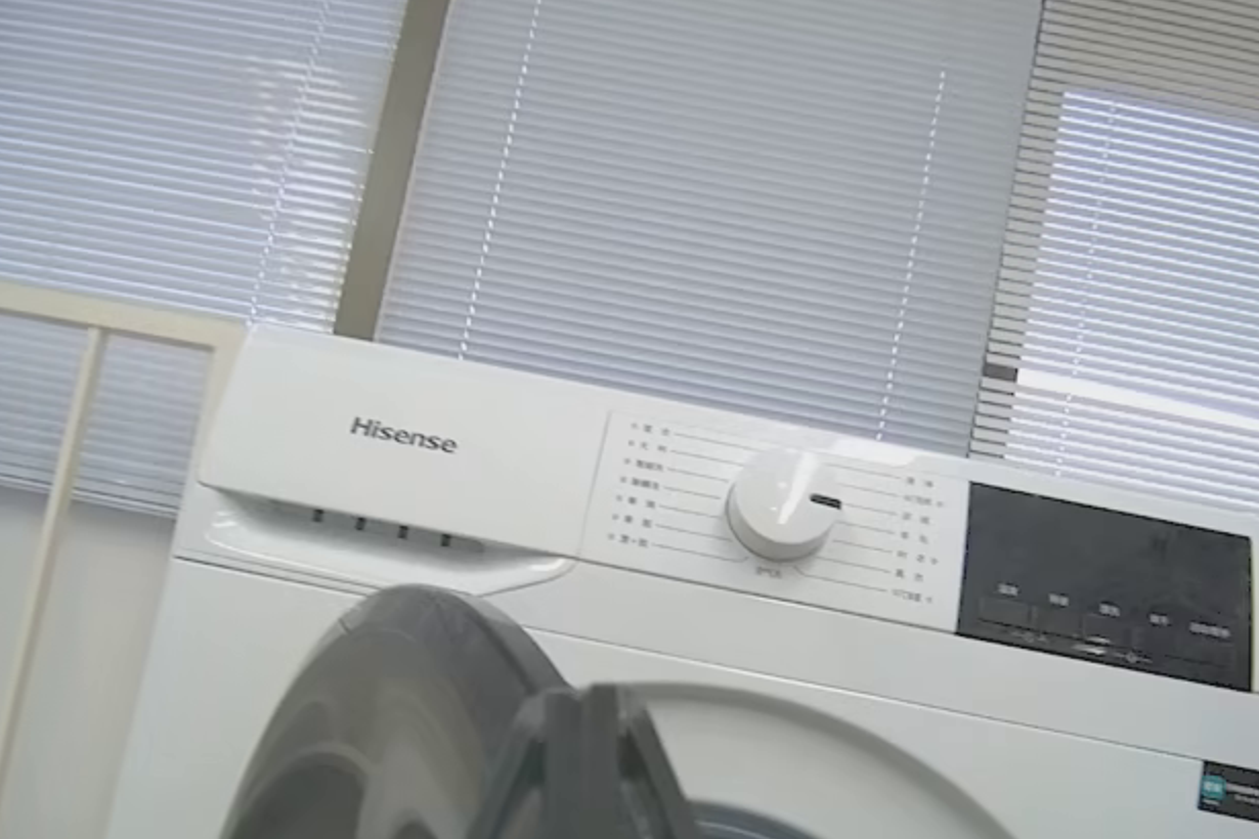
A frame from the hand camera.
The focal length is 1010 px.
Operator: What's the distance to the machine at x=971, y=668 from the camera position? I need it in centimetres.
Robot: 46.2
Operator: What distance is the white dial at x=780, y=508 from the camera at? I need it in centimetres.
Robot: 46.5
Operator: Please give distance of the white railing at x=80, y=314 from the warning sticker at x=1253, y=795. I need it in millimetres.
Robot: 1105
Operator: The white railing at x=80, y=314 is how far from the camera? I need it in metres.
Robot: 1.057
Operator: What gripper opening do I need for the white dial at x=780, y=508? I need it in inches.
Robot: 2.1
